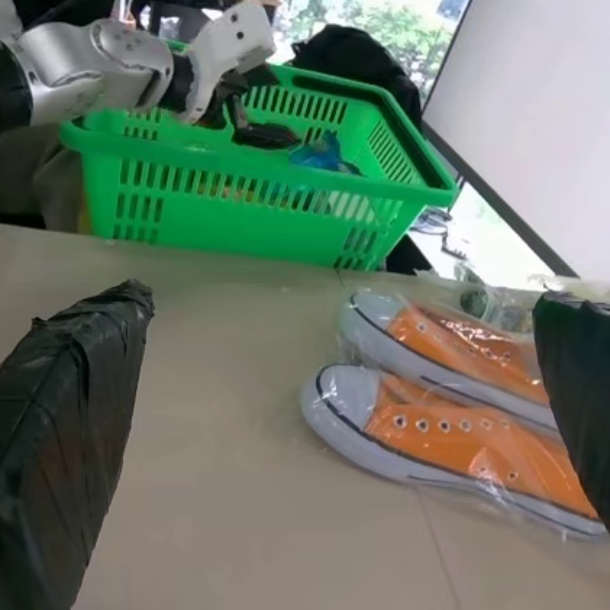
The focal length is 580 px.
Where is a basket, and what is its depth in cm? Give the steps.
Location: (167, 181)
Opposite edges: (61, 134), (456, 186)
Size in the image = √((456 - 61)² + (186 - 134)²) = 398 px
True size ≈ 38.0 cm
Distance = focal length · true size / size in the image = 580 · 38.0 / 398 = 55.4 cm
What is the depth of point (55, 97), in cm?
36.3
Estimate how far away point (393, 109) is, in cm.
74.0
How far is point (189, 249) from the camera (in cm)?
58.6
